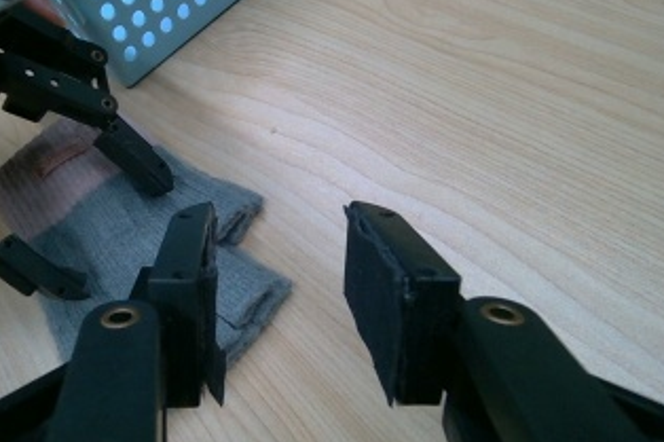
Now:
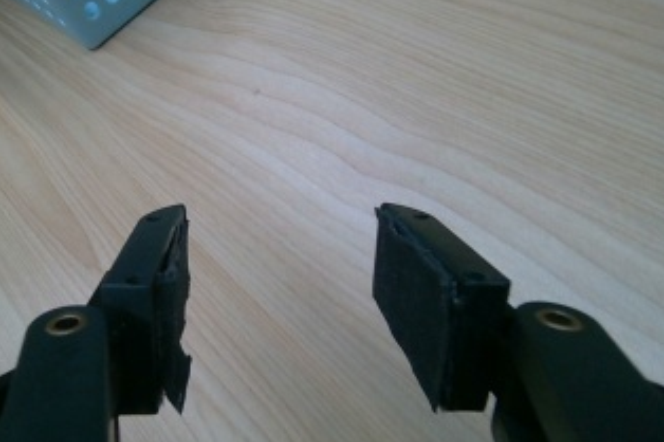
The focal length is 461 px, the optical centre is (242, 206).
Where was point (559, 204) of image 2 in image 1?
[540, 241]
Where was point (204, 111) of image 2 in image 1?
[226, 146]
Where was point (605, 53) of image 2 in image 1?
[586, 107]
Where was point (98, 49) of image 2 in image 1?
[133, 87]
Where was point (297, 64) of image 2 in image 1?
[310, 107]
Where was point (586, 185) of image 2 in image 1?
[565, 225]
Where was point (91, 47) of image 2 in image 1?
[128, 85]
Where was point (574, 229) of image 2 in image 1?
[552, 265]
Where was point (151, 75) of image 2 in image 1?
[179, 112]
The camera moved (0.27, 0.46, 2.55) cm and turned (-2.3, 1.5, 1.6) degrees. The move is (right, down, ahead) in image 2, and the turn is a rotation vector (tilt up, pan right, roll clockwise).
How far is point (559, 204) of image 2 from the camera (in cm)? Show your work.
In image 1: (540, 241)
Lens distortion: small
Without the rotation = (540, 241) rotated by (2.3, -1.5, -1.6) degrees = (523, 214)
Disparity in x = 523 - 559 = -36 px
Pixels from centre = 523 - 242 = 281 px
Depth = (focal length × move right - pixels from centre × move ahead) / disparity = (461 × 0.27 - 281 × 2.55) / (-36) = (124.47 - 716.55) / (-36) = -592.08 / (-36) = 16.4 cm
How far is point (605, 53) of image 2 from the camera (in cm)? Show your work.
In image 1: (586, 107)
Lens distortion: small
Without the rotation = (586, 107) rotated by (2.3, -1.5, -1.6) degrees = (568, 80)
Disparity in x = 568 - 605 = -37 px
Pixels from centre = 568 - 242 = 326 px
Depth = (focal length × move right - pixels from centre × move ahead) / disparity = (461 × 0.27 - 326 × 2.55) / (-37) = (124.47 - 831.3) / (-37) = -706.83 / (-37) = 19.1 cm
